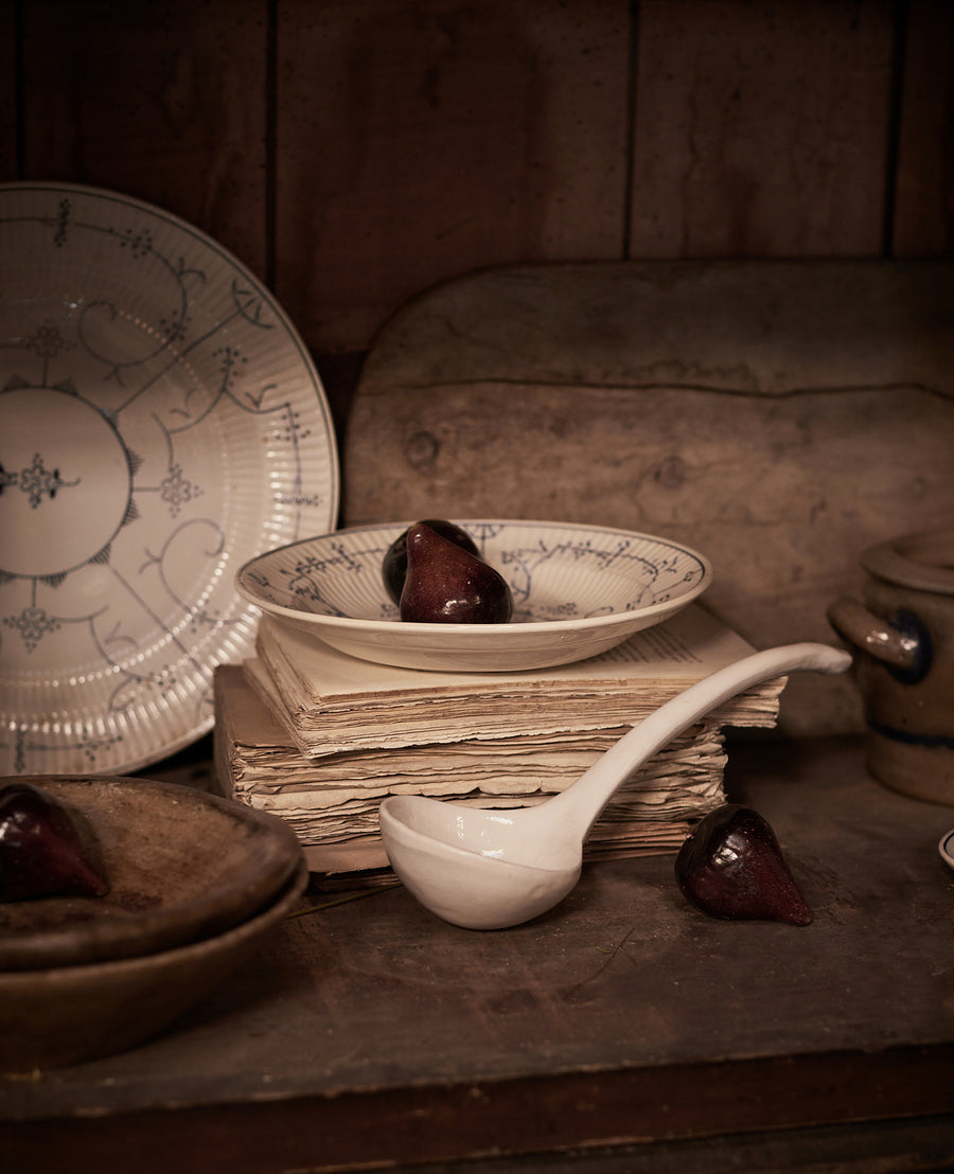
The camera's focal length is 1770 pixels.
Question: The white ceramic ladle — depth in cm? Round it. Number only.
Answer: 84

Question: Work out how far the stack of aged paper at <469, 736> is from the camera's viewpoint. Report lengths in cm. Round it. Number only.
Answer: 86

Question: What depth would a depth sensor at the camera report for the dark purple fig at <739, 869> in cm? Round it. Number only.
Answer: 84

Question: Work out how far the ceramic bowl at <535, 568> is from the camera's viewpoint. Report lengths in cm. Round it. Number only.
Answer: 99

Question: How far does the spot at <430, 550> lie from the point of view of this shot in cm? Round it. Number only.
Answer: 88

